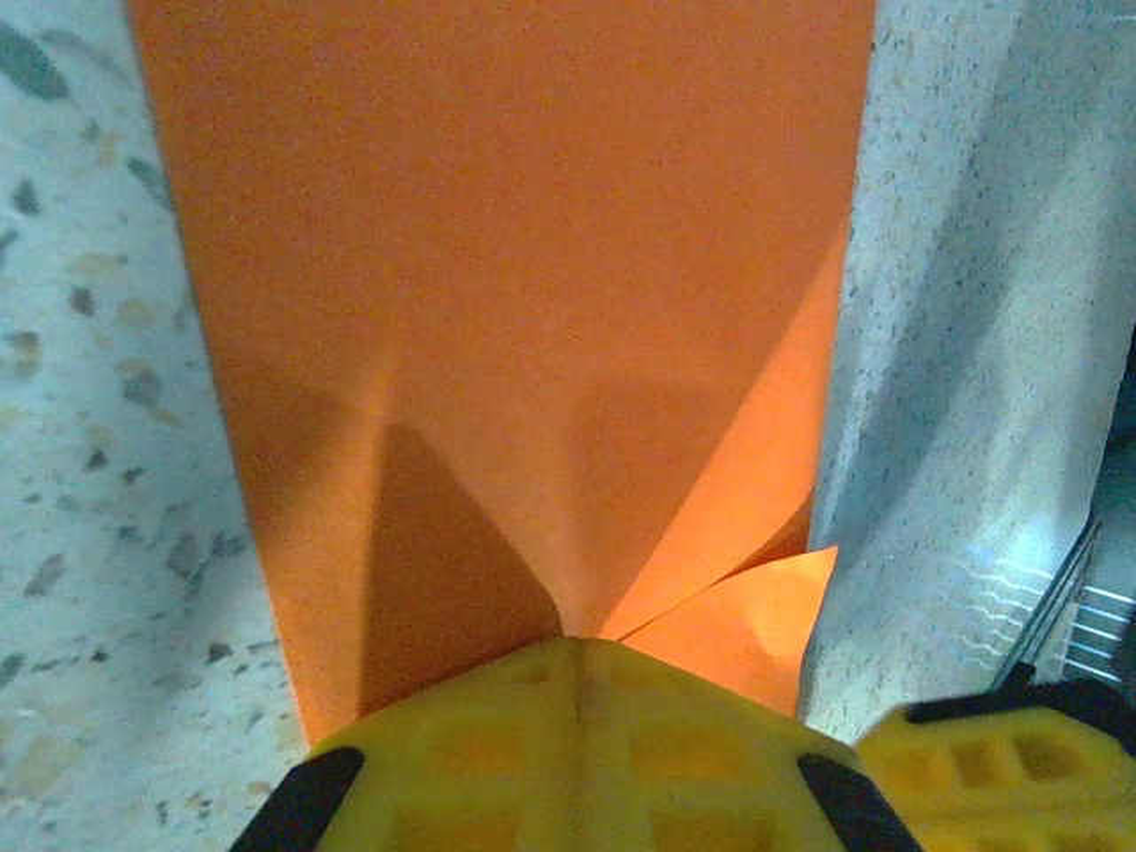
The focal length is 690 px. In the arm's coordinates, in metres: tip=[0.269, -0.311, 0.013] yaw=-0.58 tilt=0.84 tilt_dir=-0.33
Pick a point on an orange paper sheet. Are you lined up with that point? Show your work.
Orange paper sheet: pixel (515, 302)
Spot straight below the gripper: (564, 671)
Offset right in the picture ~ -0.009 m
Offset up in the picture ~ 0.050 m
Picture right, in the arm's axes = (cos(yaw), sin(yaw)) = (cos(-0.58), sin(-0.58)) = (0.836, -0.548)
Picture up, in the arm's axes = (-sin(yaw), cos(yaw)) = (0.548, 0.836)
Move = offset right * picture right + offset up * picture up = -0.009 * (0.836, -0.548) + 0.050 * (0.548, 0.836) = (0.020, 0.047) m
Target = tip + move = (0.269, -0.311) + (0.020, 0.047) = (0.289, -0.264) m
Length of the move = sqrt(0.020**2 + 0.047**2) = 0.051 m
Lined up (within 0.02 m)? 0.051 >= 0.02, so no
